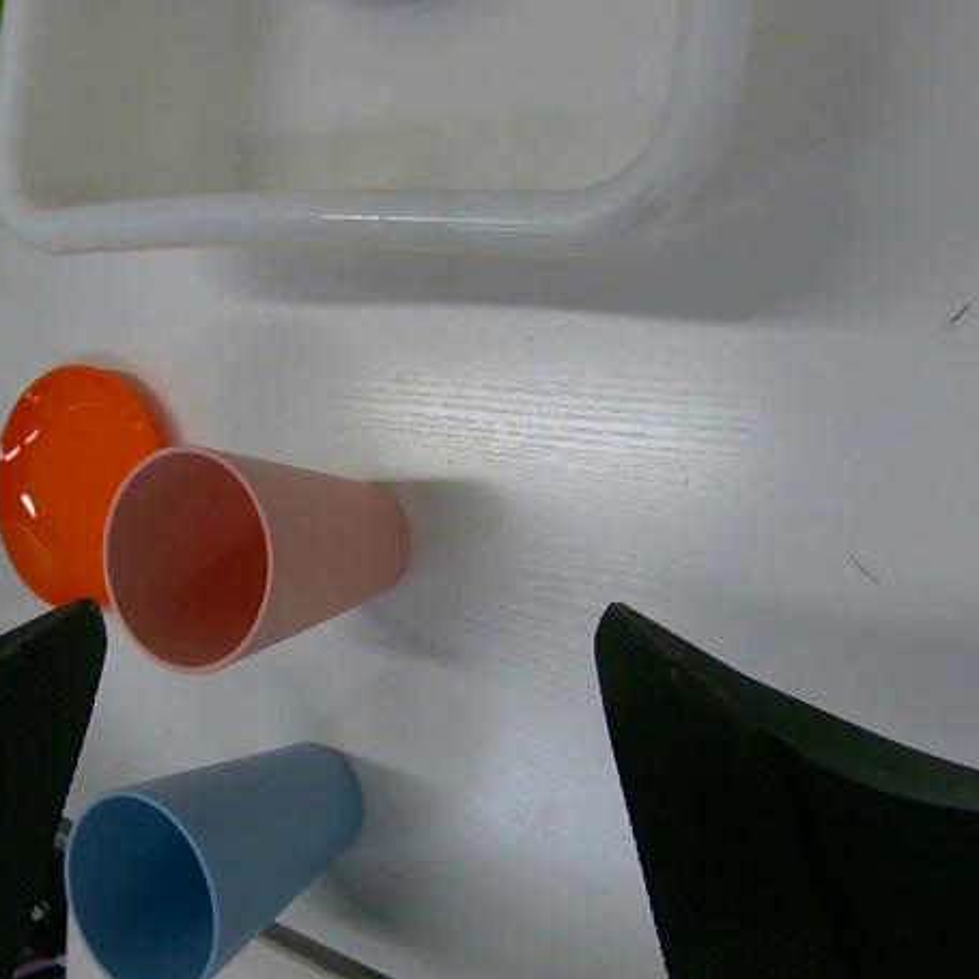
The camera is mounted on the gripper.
Input: Can you tell me the distance from the gripper's fingers to the orange plate @ (76, 431)?
Output: The orange plate @ (76, 431) is 42.3 cm away.
Input: I need the distance from the fingertips to the plastic bin @ (549, 128).
Output: 30.1 cm, roughly.
Input: How far does the cup @ (177, 866) sit to either side of the jaws?
Output: Estimate: 9.1 cm left.
Input: Along the line the hand is pointing, how far ahead of the fingertips does the cup @ (177, 866) lie?
Output: 4.6 cm in the pointing direction.
